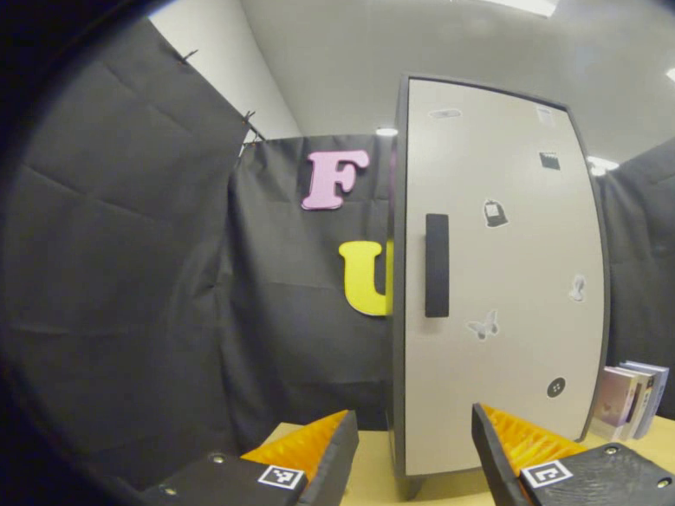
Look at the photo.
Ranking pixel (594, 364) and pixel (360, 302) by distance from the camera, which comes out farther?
pixel (360, 302)

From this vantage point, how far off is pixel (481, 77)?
around 1482 millimeters

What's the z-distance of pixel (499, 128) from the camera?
around 349 millimeters

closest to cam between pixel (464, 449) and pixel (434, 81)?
pixel (464, 449)

